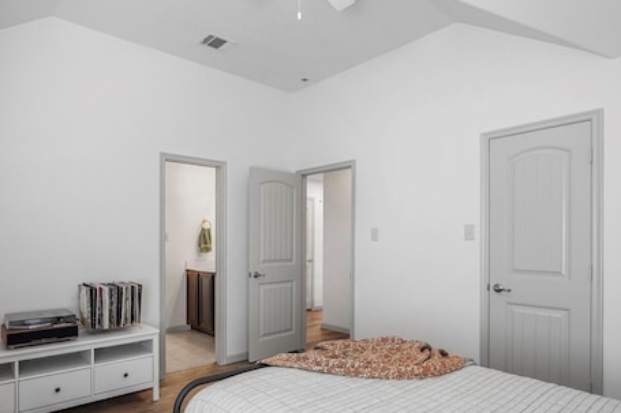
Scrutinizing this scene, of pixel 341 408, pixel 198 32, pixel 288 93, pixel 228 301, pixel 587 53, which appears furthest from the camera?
pixel 288 93

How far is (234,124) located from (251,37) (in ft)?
3.26

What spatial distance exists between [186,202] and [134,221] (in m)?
2.13

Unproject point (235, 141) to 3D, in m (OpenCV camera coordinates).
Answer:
(-0.79, -0.66, 4.23)

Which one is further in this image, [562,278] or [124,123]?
[124,123]

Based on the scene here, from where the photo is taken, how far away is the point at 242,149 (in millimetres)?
4288

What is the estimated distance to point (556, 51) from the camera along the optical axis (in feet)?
9.77

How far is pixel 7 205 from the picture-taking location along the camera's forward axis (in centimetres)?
275

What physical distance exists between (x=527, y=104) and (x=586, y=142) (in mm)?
459

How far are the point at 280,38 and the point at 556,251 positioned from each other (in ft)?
8.52

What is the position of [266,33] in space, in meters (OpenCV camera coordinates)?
(-0.37, -1.38, 3.41)

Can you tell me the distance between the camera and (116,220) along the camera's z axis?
3.30 meters

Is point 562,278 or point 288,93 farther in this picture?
point 288,93

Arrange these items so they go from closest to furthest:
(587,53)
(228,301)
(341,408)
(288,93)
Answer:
1. (341,408)
2. (587,53)
3. (228,301)
4. (288,93)

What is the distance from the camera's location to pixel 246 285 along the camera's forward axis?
421 centimetres

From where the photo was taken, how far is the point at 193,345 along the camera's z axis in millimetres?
4525

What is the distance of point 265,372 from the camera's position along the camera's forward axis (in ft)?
5.95

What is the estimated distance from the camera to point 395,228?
3729mm

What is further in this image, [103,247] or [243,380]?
[103,247]

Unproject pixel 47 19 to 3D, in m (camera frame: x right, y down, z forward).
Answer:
(-1.99, -1.41, 3.03)

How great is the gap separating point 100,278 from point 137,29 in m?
2.04

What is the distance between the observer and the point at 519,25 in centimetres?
279

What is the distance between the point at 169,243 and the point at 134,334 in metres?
2.49
